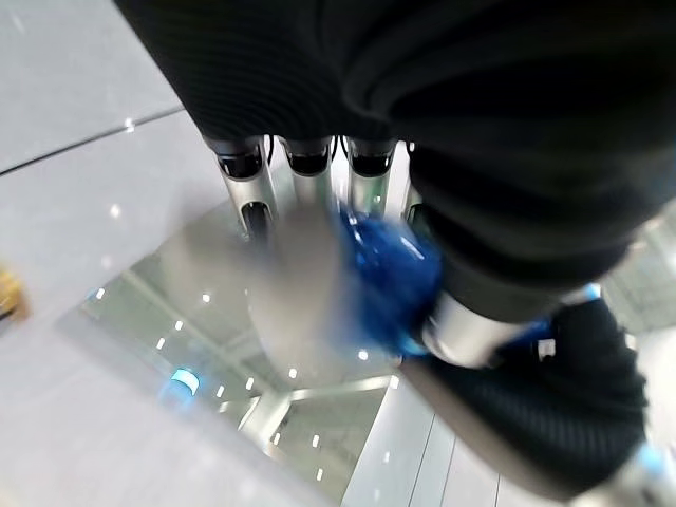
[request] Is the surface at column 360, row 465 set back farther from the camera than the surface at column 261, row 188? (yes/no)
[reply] Yes.
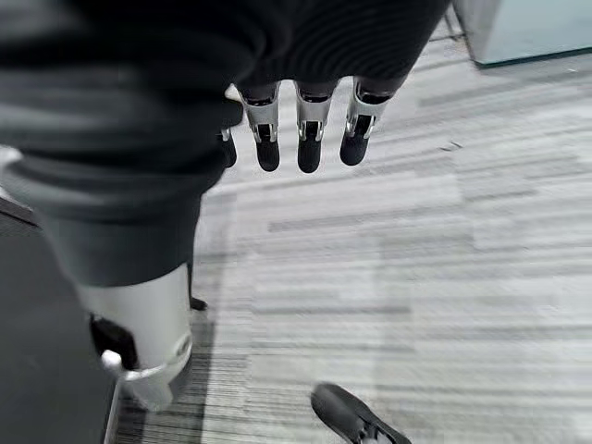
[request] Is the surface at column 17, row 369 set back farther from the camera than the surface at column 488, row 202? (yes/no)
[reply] No.
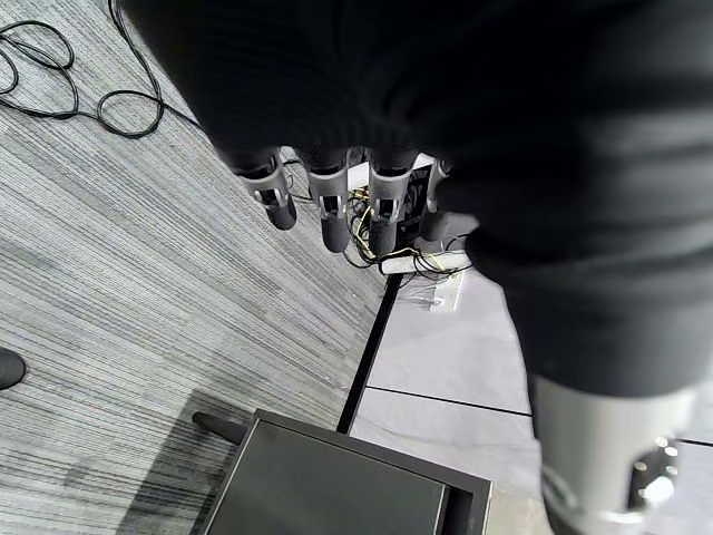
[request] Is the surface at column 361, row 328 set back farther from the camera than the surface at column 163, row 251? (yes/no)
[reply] Yes.
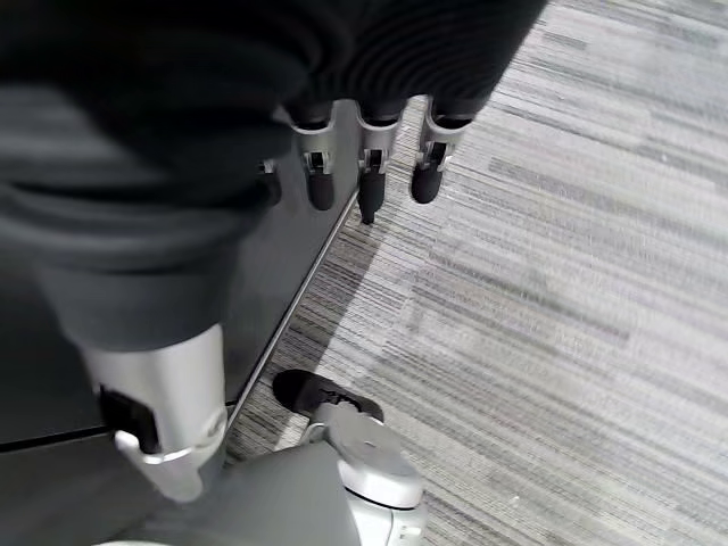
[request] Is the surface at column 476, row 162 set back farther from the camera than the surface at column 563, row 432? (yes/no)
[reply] Yes.
